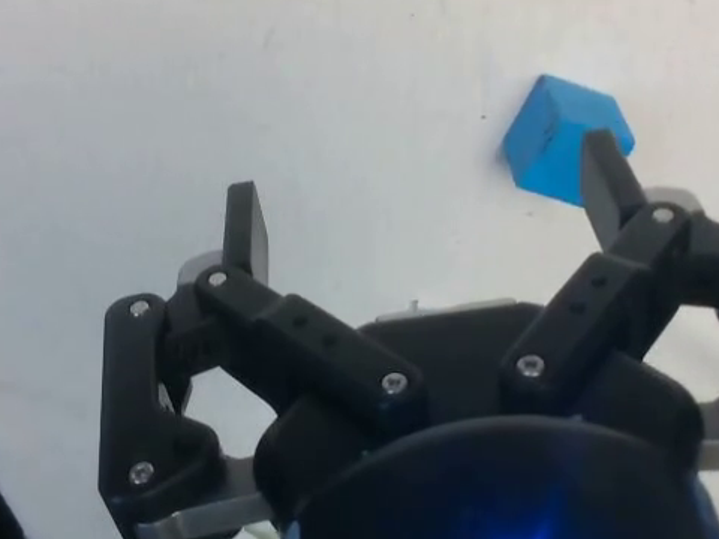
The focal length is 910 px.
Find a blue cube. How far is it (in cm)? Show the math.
Location: (562, 111)
Edges: (551, 197), (587, 89)
Apparent span = √((587 - 551)² + (197 - 89)²) = 114 px
Real span ≈ 6.9 cm
Distance from the camera = focal length × real span / apparent span = 910 × 6.9 / 114 = 55.1 cm
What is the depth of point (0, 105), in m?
0.546
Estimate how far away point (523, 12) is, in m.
0.507
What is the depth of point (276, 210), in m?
0.596
